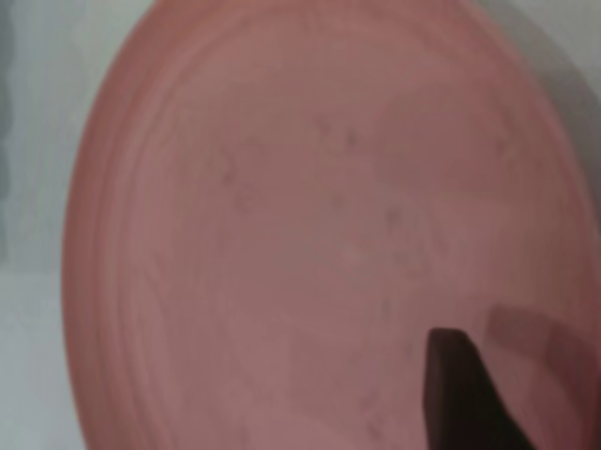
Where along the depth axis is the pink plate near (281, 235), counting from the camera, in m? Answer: 0.17 m
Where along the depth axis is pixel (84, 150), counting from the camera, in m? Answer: 0.23 m
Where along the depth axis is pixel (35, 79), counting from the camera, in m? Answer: 0.27 m
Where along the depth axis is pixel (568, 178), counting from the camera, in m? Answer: 0.12 m
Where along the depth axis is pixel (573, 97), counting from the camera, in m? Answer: 0.12 m
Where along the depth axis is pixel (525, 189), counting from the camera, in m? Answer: 0.13 m
